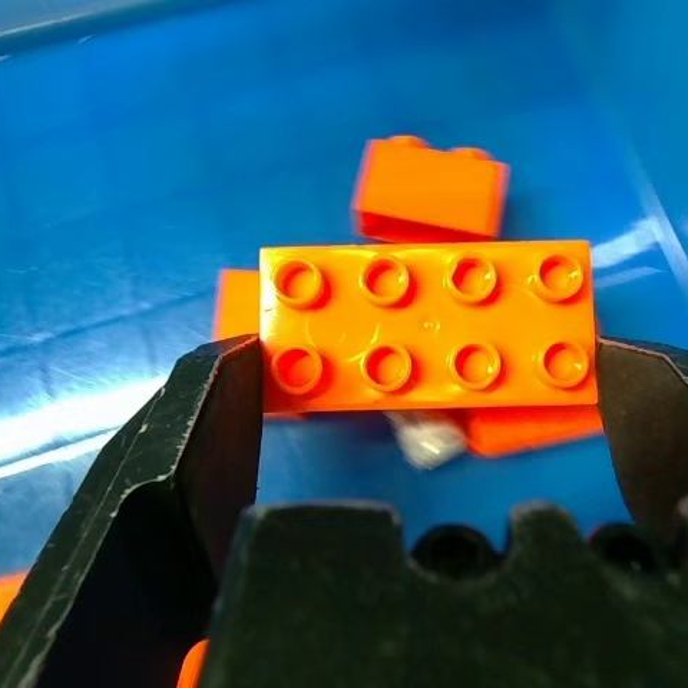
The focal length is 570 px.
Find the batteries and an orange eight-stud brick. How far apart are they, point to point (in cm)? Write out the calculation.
Batteries: pixel (424, 439), depth ≈ 11.1 cm
Orange eight-stud brick: pixel (430, 326), depth ≈ 10.0 cm
Gap in the image plane ≈ 2.2 cm
Depth gap = 11.1 − 10.0 = 1.1 cm
Distance = √(gap in the image plane² + depth gap²) = √(2.2² + 1.1²) = 2.5 cm
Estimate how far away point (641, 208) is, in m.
0.139
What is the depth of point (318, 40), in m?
0.150
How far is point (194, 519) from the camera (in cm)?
6.3
